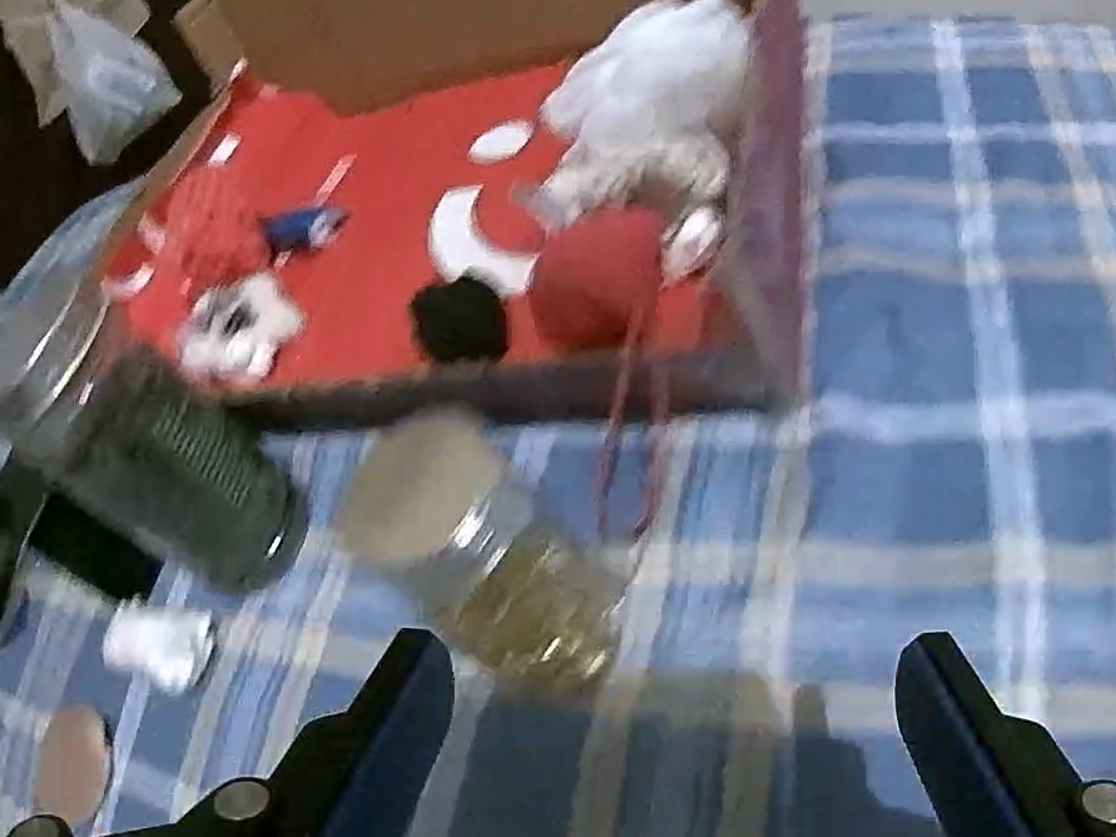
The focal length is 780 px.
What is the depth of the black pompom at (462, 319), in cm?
27.9
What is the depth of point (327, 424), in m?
0.279
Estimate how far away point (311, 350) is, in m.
0.315
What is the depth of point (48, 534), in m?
0.225
